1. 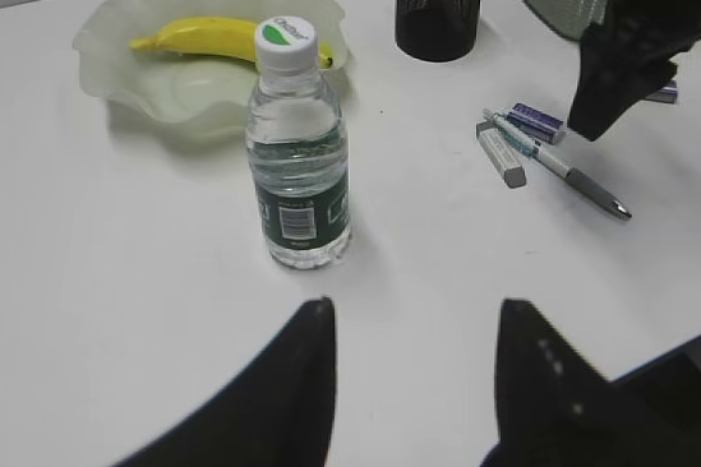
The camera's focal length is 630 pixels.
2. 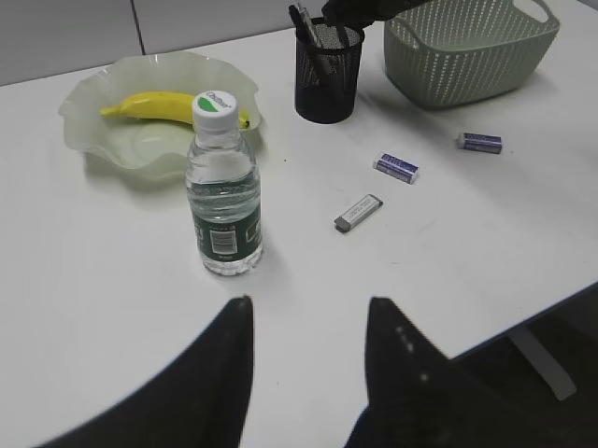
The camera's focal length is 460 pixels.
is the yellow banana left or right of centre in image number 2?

left

